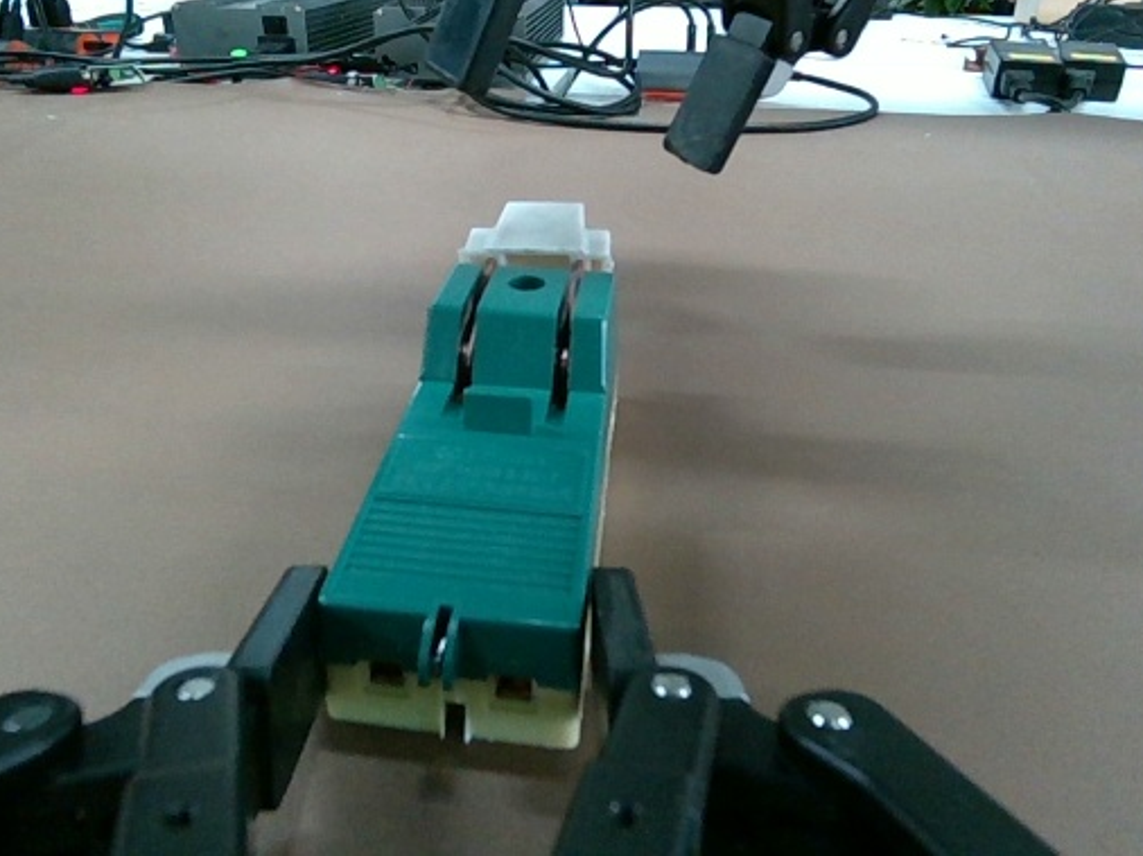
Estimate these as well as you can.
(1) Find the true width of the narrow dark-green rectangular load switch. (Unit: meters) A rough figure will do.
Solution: 0.04
